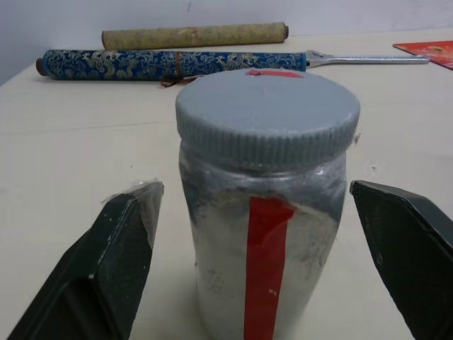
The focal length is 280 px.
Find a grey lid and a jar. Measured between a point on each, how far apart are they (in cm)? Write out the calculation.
Grey lid: pixel (239, 118), depth ≈ 5.9 cm
Jar: pixel (266, 134), depth ≈ 5.5 cm
Difference in the image plane ≈ 0.6 cm
Depth difference = 5.9 - 5.5 = 0.4 cm
Straight-line distance = √(difference in the image plane² + depth difference²) = √(0.6² + 0.4²) = 0.7 cm
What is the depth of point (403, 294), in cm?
7.1
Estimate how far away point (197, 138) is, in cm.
6.1
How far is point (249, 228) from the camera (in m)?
0.07
